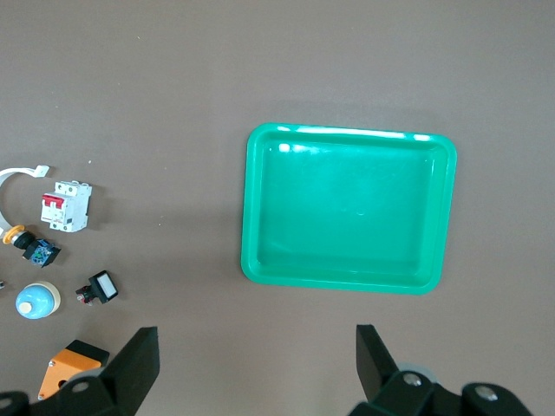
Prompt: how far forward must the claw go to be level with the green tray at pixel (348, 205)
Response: Something like 0.408 m.

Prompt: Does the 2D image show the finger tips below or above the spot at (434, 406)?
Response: The finger tips appear above the spot at (434, 406) in the 2D image.

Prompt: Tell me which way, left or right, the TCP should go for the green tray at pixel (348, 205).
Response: The answer is right.

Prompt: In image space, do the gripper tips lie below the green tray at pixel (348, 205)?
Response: Yes.

